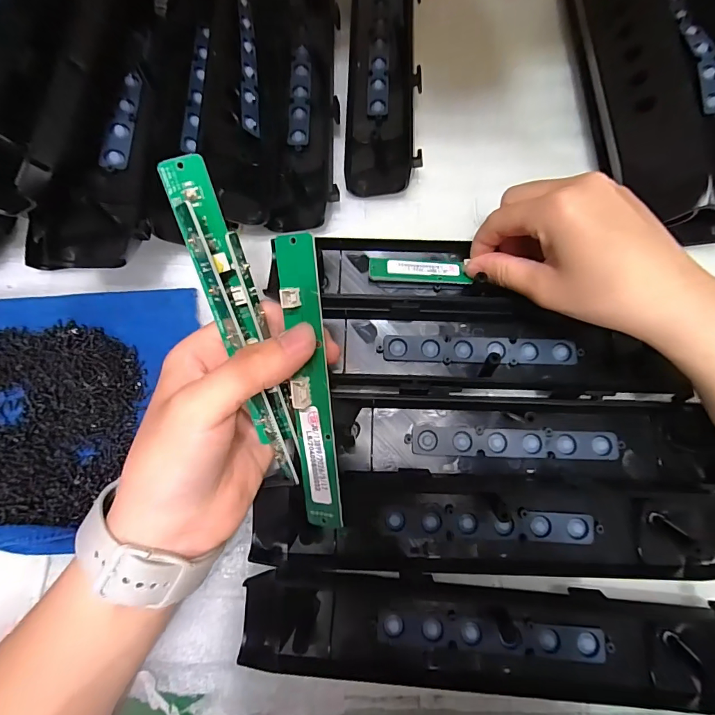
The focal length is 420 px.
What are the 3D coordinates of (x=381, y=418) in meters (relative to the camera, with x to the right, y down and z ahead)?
(0.016, 0.040, 0.273)

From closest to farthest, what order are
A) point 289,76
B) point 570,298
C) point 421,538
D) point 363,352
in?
1. point 570,298
2. point 421,538
3. point 363,352
4. point 289,76

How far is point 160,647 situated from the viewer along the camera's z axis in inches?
9.62

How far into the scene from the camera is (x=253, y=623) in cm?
23.8

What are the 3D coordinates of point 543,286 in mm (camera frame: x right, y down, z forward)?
(104, -40, 232)

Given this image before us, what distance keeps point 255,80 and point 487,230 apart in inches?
8.43

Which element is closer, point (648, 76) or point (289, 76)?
point (648, 76)

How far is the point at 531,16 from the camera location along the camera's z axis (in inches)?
13.99

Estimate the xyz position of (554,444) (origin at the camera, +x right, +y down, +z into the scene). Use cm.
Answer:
(12.5, 5.5, 26.6)

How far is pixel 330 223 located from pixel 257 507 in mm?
198

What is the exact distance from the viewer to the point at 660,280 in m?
0.201

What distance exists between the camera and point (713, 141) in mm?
286

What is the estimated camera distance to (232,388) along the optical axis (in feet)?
0.547

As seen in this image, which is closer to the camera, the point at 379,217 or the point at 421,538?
the point at 421,538

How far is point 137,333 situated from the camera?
28.6 cm

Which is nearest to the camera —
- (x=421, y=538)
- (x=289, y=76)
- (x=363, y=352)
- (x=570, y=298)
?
(x=570, y=298)

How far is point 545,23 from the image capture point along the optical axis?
352mm

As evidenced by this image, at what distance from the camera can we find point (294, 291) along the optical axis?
0.176 m

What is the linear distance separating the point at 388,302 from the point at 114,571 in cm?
19.4

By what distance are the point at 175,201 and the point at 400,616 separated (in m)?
0.246

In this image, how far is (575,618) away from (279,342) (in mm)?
233

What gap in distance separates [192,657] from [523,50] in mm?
504
